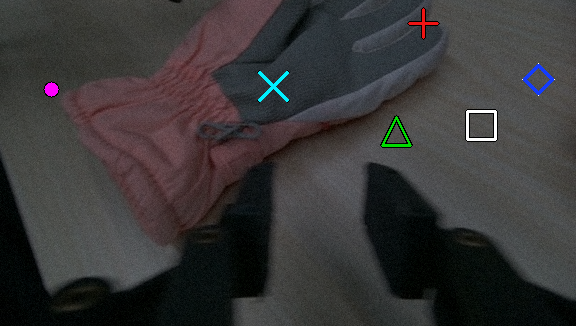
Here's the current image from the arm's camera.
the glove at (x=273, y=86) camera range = 152 mm
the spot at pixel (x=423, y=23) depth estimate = 182 mm
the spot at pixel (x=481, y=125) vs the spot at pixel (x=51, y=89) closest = the spot at pixel (x=481, y=125)
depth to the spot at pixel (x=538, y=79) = 169 mm
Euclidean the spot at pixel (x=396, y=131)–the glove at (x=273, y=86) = 70 mm
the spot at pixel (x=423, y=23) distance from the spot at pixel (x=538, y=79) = 71 mm
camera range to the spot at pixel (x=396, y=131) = 165 mm
